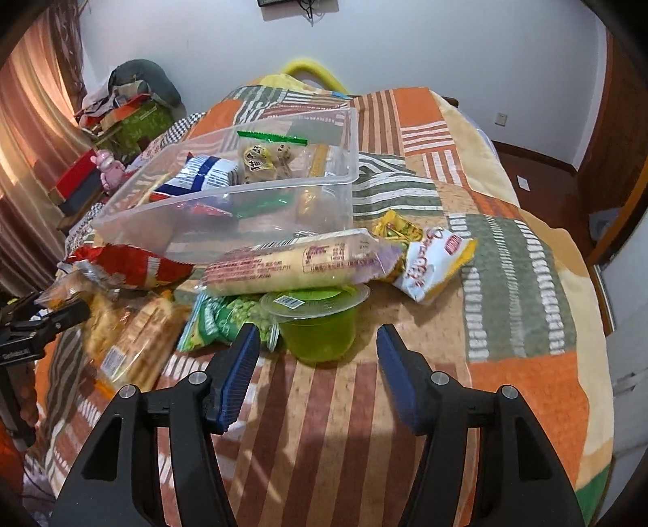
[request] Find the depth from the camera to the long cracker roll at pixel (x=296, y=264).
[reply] 12.8 centimetres.
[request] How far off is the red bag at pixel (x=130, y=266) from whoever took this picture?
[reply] 14.5 centimetres.
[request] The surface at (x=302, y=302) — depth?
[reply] 12.6 centimetres.
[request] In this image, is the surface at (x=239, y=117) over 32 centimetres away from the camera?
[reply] Yep.
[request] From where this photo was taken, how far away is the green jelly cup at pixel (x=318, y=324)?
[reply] 12.0 centimetres.
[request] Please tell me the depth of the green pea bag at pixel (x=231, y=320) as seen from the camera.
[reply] 14.1 centimetres.
